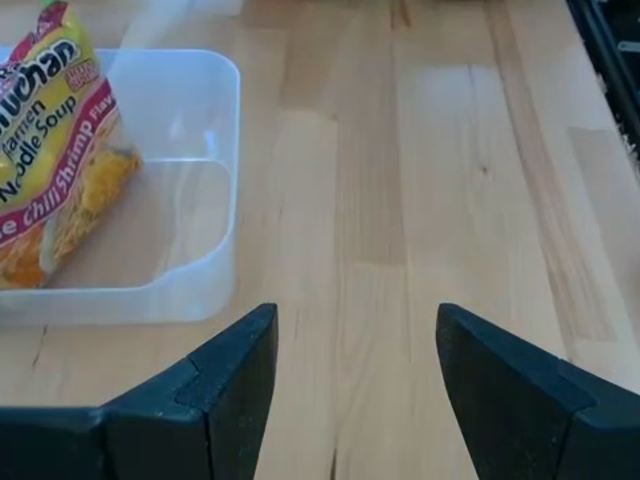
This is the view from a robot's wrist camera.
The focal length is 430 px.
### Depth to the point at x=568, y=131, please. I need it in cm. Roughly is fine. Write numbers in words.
thirty-five centimetres

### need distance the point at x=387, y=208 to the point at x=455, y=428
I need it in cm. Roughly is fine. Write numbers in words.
fourteen centimetres

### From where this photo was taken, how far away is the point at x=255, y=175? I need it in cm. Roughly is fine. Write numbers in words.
thirty-one centimetres

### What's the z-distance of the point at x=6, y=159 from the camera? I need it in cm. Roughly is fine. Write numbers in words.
eighteen centimetres

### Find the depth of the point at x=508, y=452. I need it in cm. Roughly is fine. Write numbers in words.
seven centimetres

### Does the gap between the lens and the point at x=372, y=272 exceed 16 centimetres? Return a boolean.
true

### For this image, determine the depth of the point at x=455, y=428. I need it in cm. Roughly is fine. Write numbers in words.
twenty-three centimetres

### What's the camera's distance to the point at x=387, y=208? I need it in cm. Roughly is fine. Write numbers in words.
thirty centimetres

